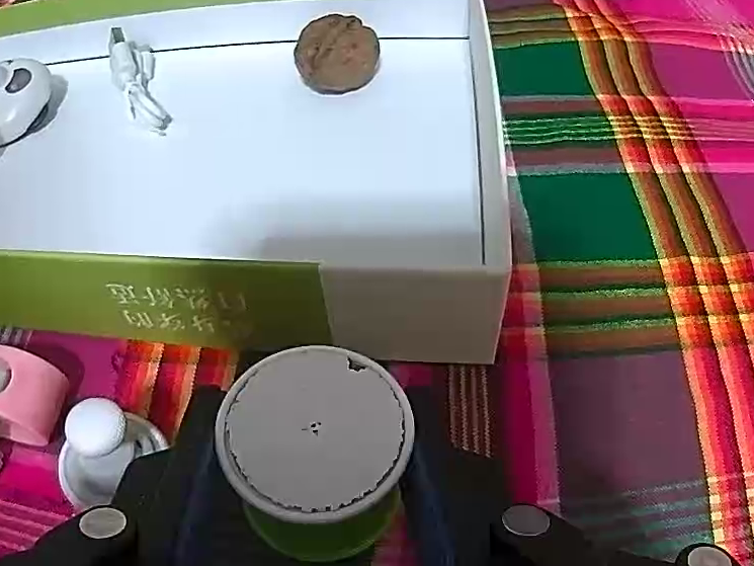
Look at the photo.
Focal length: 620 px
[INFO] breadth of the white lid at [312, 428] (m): 0.034
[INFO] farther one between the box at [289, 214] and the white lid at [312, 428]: box
